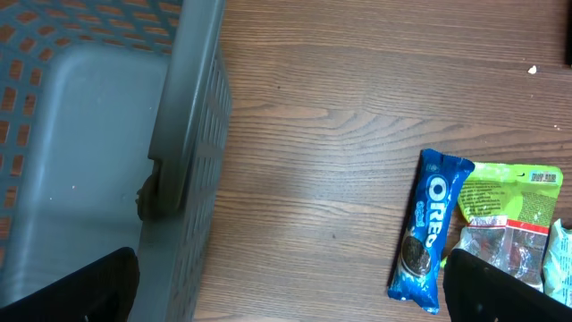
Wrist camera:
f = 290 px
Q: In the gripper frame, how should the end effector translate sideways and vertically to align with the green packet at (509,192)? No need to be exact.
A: The in-plane displacement from the gripper axis to the green packet at (509,192) amounts to 0.28 meters right and 0.12 meters down.
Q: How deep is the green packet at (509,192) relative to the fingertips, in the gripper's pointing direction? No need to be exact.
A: To be level with the green packet at (509,192), the gripper must still advance 0.24 meters.
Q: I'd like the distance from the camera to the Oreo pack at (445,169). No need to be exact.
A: The camera depth at the Oreo pack is 0.36 meters.
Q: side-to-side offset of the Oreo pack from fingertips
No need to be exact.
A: Measured sideways from the fingers, the position of the Oreo pack is 0.20 meters right.
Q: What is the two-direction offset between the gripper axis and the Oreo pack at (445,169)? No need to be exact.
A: To center the Oreo pack at (445,169) on the tool axis, the gripper moves 0.20 meters right and 0.10 meters down.
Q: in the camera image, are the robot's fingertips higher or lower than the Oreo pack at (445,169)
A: The robot's fingertips are lower in the camera image.
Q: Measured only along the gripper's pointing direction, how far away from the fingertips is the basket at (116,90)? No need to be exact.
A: Along where the gripper points, the separation between its tips and the basket is 0.31 meters.
